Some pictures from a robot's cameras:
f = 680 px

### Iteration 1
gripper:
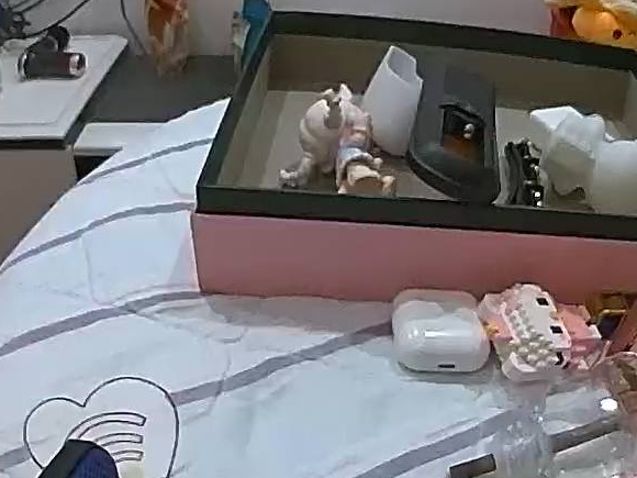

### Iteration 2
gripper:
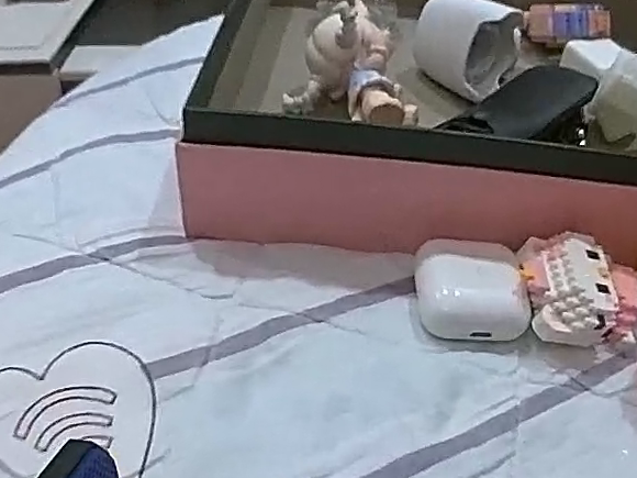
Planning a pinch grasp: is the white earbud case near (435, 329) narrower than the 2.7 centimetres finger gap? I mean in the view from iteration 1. no
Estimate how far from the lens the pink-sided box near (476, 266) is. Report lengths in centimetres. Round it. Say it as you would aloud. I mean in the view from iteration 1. thirty-one centimetres
